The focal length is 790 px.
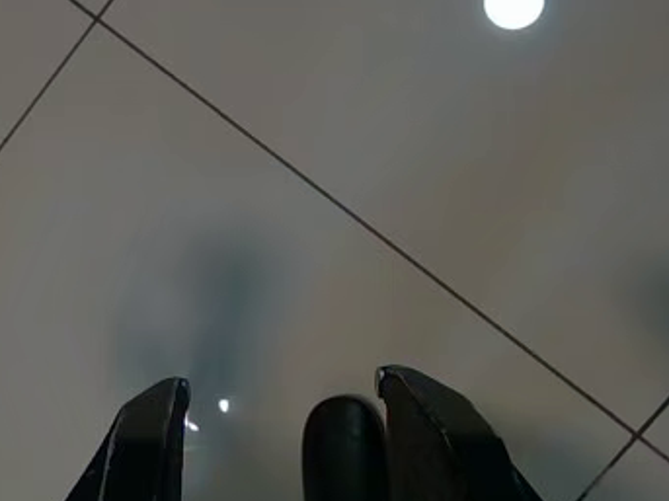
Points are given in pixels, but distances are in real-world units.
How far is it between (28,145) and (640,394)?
0.576 meters

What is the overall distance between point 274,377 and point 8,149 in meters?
0.343

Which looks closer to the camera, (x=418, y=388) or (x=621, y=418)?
(x=418, y=388)

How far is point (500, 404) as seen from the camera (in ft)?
2.096

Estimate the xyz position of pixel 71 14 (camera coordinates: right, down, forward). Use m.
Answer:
(-0.256, -0.231, 0.742)

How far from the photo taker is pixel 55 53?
738mm

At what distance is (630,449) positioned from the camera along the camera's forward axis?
62.4 cm

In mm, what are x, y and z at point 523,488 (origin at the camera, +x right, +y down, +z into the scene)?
(19, 25, 84)

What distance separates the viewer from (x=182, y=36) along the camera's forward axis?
71.9 cm

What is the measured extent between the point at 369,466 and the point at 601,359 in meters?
0.197

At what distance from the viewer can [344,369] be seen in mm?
659

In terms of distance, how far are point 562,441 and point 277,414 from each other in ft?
0.738

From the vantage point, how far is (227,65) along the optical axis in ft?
2.323

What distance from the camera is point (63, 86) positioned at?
73.1cm

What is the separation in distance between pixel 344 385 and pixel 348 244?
0.118 m

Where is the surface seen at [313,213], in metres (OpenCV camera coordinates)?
(-0.020, -0.032, 0.678)

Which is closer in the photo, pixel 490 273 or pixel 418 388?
pixel 418 388

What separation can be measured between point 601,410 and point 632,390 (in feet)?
0.089

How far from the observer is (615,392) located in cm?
63.0

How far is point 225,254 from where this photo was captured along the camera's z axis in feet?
2.243

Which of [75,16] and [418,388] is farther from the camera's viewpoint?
[75,16]
